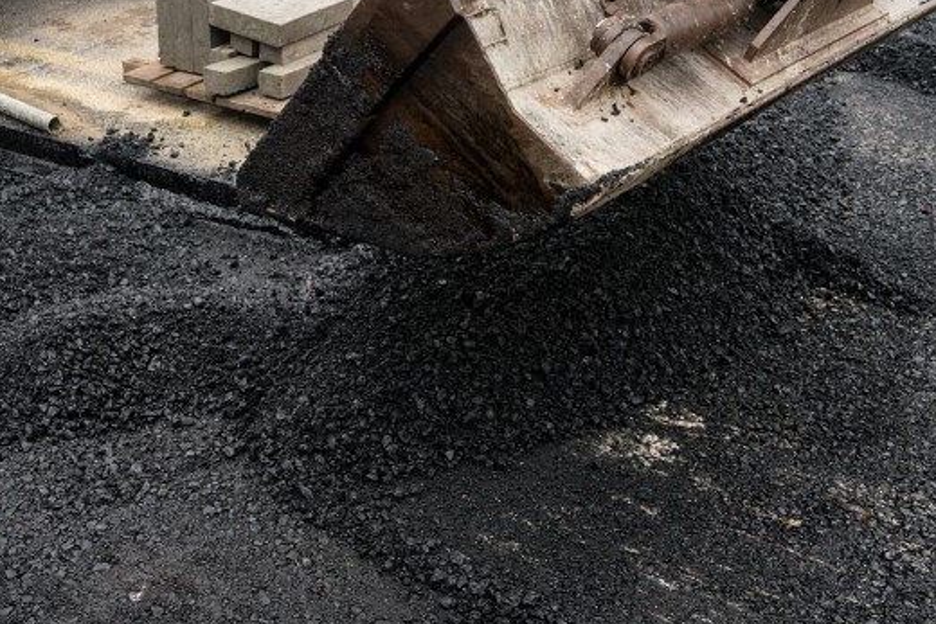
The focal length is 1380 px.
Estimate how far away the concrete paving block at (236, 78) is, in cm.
639.5
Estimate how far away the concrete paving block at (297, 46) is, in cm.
641.8
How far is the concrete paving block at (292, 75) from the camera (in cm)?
632.4
